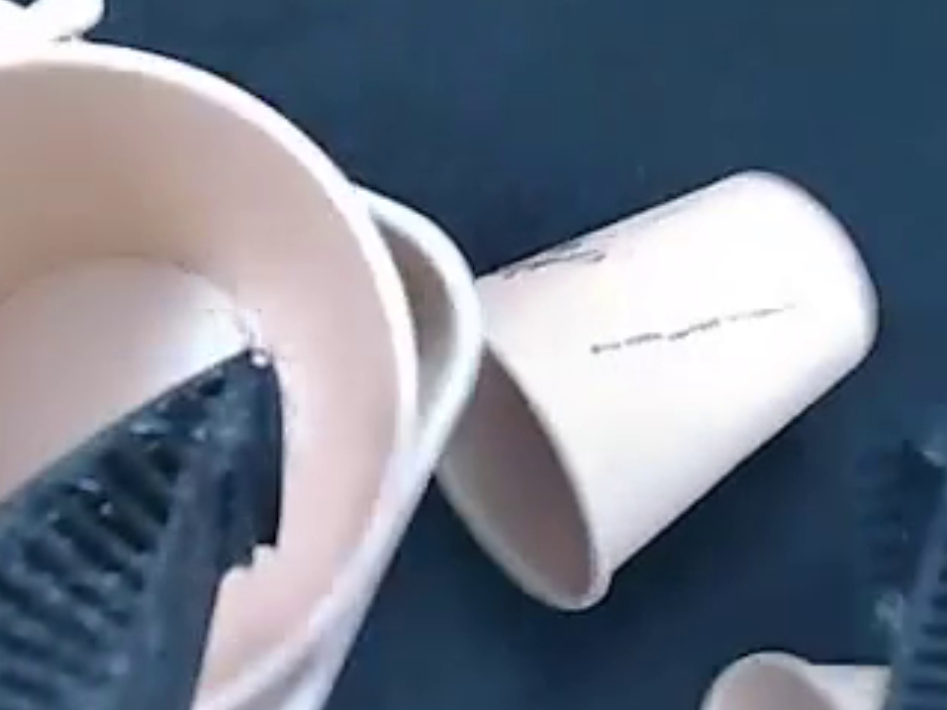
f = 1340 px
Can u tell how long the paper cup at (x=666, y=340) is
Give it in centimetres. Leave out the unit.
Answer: 10.6
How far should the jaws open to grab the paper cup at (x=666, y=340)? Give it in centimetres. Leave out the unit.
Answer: 5.8
